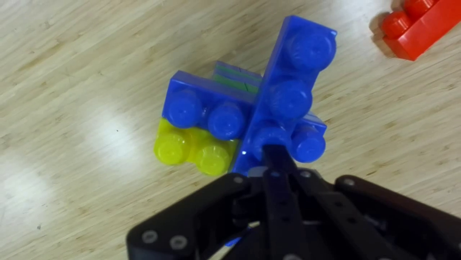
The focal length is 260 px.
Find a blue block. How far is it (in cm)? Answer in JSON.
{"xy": [209, 105], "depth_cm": 18.5}
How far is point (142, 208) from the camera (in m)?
0.444
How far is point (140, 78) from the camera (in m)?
0.357
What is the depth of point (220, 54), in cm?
34.7
